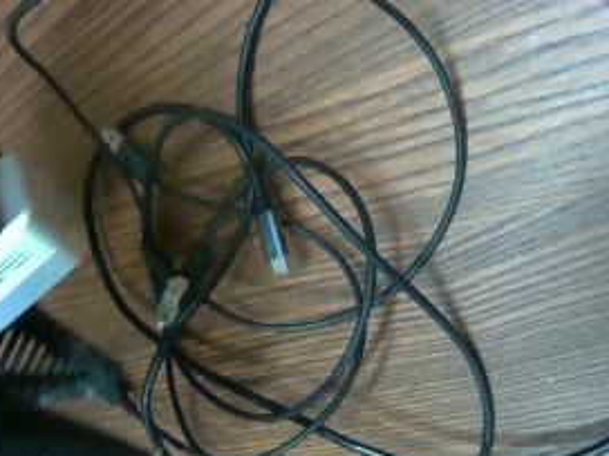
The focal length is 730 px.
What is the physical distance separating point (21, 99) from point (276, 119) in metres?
0.16

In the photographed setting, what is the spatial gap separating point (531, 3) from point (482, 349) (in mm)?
139

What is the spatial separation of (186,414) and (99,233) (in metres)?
0.11

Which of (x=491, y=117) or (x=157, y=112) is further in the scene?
(x=157, y=112)

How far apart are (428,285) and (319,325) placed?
0.06m

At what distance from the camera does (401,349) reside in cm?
32.2

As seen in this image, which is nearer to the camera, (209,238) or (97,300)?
(209,238)

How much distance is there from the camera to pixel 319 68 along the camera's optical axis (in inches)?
12.59

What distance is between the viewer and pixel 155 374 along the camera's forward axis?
37.7 centimetres

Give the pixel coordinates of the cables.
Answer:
(280, 251)

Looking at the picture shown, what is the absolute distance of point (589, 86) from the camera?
27.2 cm

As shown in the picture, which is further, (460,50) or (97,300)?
(97,300)

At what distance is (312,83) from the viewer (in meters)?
0.32

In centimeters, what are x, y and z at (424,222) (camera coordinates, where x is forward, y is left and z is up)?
(30.9, -5.1, 0.2)

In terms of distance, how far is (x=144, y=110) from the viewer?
1.194 ft

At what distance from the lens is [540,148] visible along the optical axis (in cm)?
28.3

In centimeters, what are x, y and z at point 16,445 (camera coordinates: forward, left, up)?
(22.8, 9.2, -7.0)

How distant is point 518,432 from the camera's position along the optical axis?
303 mm
